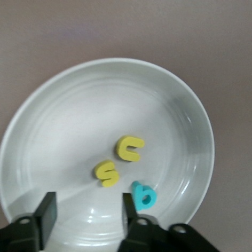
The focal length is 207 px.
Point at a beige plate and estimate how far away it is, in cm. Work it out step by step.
Position in the image: (91, 107)
Edge pixels: (0, 202), (205, 111)
Size in the image = sqrt((205 - 0)**2 + (202 - 111)**2) = 224 px
Real size ~ 19.5 cm
Depth = focal length * real size / size in the image = 207 * 19.5 / 224 = 18.0 cm
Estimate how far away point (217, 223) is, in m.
0.260
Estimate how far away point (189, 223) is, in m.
0.250
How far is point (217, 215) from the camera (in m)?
0.257
